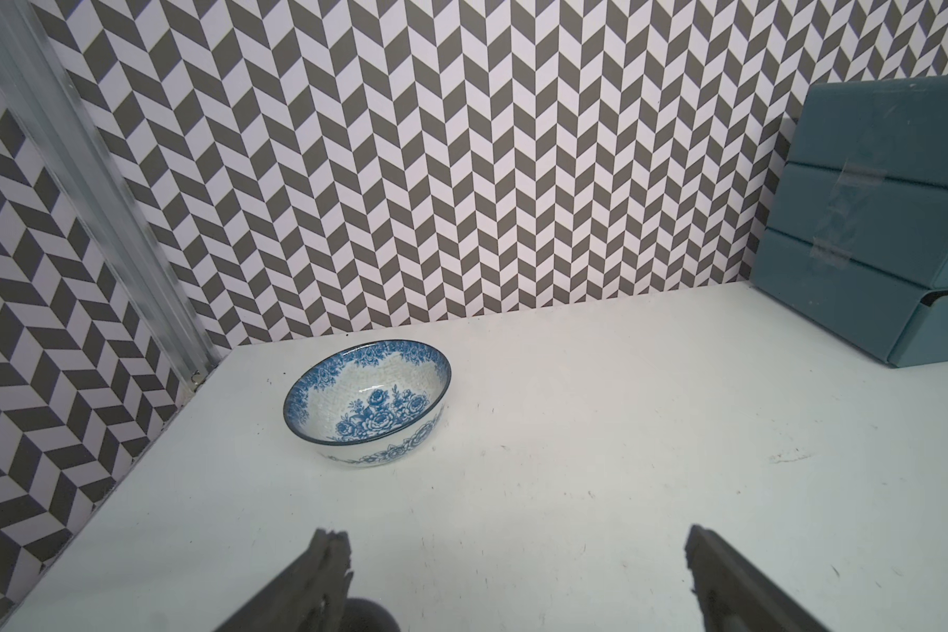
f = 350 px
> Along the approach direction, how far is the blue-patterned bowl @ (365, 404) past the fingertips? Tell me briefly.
0.208 m from the fingertips.
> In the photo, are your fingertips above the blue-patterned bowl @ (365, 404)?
No.
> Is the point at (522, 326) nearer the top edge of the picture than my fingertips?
Yes.
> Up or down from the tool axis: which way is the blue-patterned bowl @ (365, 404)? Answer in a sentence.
Shift down.
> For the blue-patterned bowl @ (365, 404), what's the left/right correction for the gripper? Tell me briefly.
Best guess: 0.124 m left.
